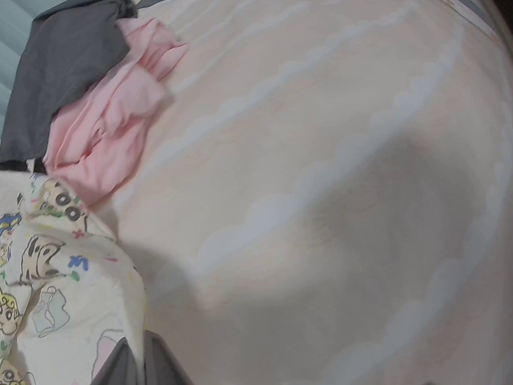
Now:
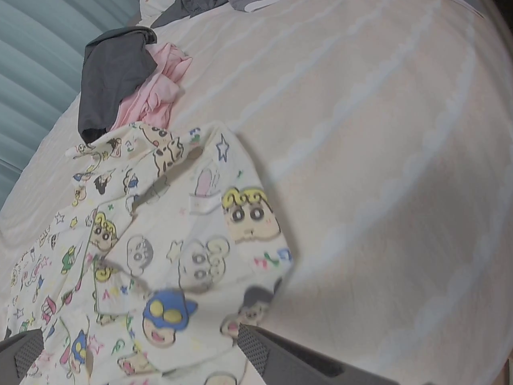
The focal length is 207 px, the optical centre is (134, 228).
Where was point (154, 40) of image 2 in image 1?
[133, 15]
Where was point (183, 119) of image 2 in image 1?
[170, 160]
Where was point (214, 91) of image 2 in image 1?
[234, 108]
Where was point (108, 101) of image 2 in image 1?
[45, 108]
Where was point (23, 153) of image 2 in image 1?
out of view
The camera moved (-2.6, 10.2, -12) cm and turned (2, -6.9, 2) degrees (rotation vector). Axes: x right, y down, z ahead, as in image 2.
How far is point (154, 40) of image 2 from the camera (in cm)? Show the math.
In image 1: (133, 15)
Lens distortion: too large to triangulate
Depth by eye: about 33.6 cm
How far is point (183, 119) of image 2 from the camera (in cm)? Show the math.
In image 1: (170, 160)
Lens distortion: too large to triangulate
Depth by eye: about 25.8 cm
